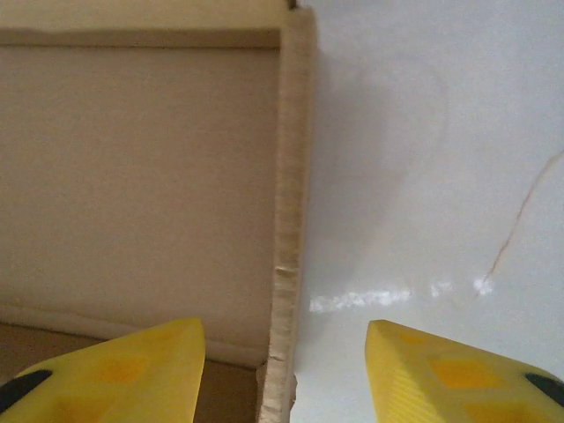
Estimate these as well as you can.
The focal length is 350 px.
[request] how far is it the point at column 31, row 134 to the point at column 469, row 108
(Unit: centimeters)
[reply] Straight line: 20.1 cm.
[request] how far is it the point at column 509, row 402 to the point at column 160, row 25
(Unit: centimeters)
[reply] Straight line: 16.4 cm.
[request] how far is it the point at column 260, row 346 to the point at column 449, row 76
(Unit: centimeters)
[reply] Straight line: 15.1 cm.
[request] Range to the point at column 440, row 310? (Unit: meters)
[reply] The point at column 440, row 310 sits about 0.156 m away.
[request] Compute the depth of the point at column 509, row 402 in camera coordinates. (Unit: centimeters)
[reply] Roughly 5.7 cm.
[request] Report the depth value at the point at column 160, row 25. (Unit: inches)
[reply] 5.6 in.
